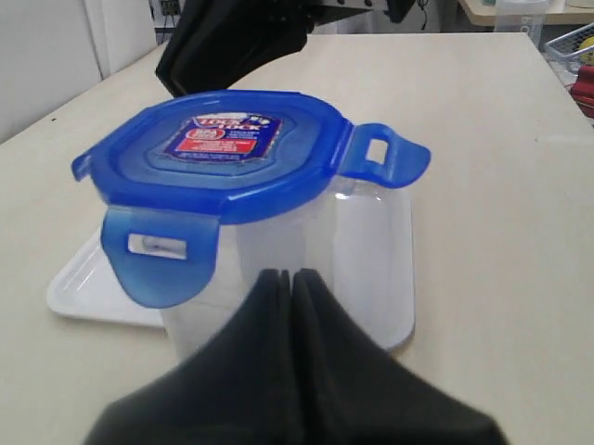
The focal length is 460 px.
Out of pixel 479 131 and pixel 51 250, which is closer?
pixel 51 250

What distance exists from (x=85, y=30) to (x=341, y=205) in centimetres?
57.1

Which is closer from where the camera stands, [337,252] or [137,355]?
[137,355]

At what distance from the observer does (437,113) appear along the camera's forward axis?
1.856 ft

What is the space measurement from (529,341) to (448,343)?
49 mm

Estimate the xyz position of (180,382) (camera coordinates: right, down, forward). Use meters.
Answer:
(-0.016, 0.026, 0.065)

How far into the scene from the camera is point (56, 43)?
68.1 centimetres

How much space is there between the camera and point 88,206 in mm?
451

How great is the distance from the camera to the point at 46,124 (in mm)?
633

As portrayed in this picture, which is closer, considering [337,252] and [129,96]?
[337,252]

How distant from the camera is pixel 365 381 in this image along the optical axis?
68mm

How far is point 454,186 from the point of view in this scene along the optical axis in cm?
42.9

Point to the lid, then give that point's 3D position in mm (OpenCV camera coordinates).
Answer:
[222,154], at (-24, -15, 149)

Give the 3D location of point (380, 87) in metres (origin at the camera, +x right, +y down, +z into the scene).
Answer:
(0.123, -0.163, 0.653)

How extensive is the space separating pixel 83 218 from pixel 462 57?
60.1cm

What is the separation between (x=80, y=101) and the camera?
700 mm

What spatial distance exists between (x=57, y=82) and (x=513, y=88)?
0.65m

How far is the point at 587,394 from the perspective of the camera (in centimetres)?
25.3
